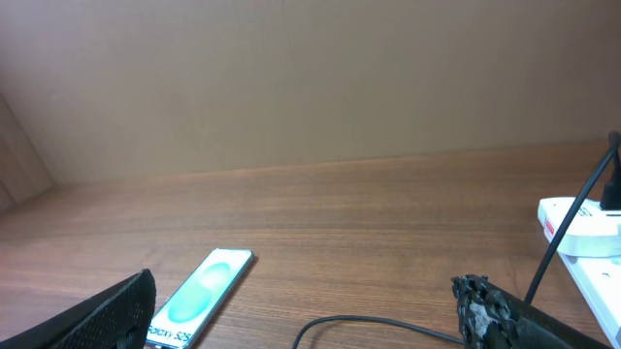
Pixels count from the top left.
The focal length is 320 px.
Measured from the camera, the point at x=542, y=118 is 525 millimetres away.
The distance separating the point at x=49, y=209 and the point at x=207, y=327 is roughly 680 millimetres.
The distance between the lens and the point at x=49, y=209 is 760 millimetres.
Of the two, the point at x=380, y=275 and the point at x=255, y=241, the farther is the point at x=255, y=241.
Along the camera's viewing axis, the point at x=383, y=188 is 516 millimetres out.
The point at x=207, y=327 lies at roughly 331 millimetres from the camera.
